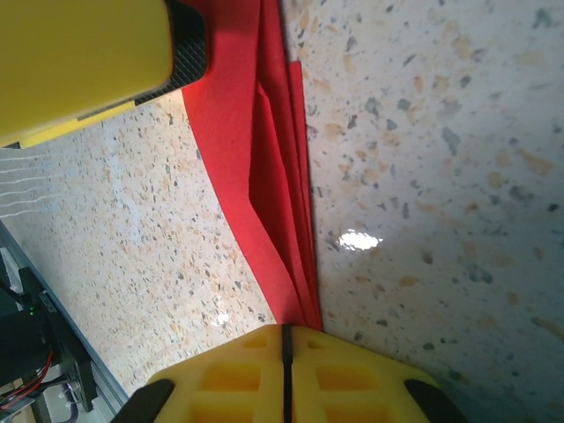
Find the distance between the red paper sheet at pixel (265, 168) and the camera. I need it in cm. 8.2 centimeters
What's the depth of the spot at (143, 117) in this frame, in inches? 4.9 inches
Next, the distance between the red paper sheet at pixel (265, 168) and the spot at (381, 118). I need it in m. 0.030 meters
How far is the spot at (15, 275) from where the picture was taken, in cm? 48.6 centimeters
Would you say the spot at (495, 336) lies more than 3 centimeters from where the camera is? yes
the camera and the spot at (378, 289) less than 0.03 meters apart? no
